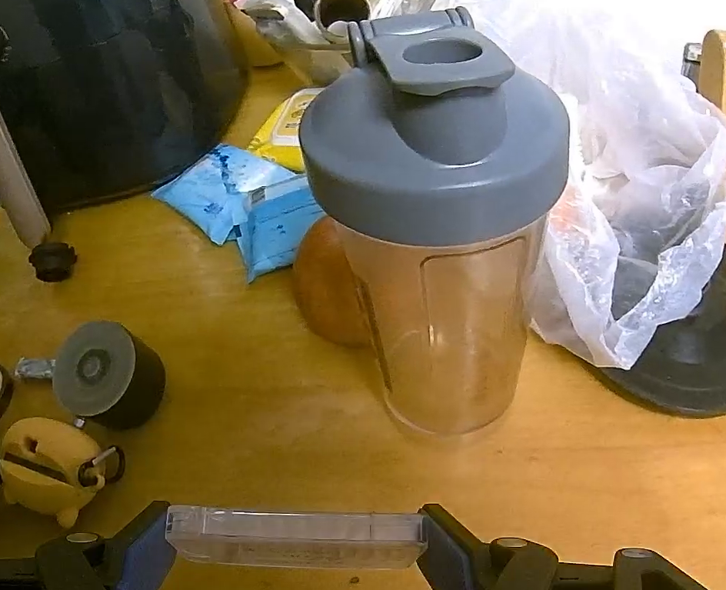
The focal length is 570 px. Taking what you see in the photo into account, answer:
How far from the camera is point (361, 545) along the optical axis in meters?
0.115

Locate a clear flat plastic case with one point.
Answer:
[297, 538]

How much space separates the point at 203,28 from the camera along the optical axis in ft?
1.551

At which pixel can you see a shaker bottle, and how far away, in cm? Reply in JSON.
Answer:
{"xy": [444, 226], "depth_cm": 16.4}

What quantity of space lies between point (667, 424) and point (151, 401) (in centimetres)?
29.3

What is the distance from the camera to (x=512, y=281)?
0.202 m

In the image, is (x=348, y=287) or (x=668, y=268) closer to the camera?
(x=668, y=268)

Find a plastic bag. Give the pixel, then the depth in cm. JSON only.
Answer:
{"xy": [636, 211], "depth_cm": 31.3}

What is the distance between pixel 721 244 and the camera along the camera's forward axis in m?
0.260

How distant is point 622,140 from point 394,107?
0.825 ft

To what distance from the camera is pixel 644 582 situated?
0.077 m

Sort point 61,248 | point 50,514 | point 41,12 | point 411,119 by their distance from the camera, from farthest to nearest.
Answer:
point 61,248 → point 41,12 → point 50,514 → point 411,119

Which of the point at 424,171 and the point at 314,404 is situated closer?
the point at 424,171

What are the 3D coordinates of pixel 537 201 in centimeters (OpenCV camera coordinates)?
(5.2, -2.9, 16.7)

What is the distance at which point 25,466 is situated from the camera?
268 millimetres

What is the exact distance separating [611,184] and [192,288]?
11.57 inches

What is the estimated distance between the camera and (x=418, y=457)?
0.285m

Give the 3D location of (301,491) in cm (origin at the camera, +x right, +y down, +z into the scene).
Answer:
(-3.0, 9.9, 28.0)

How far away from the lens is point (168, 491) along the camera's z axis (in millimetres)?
288

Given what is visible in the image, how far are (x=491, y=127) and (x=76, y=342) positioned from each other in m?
0.264

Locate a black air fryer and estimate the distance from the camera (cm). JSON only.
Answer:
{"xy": [74, 72], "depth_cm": 38.8}
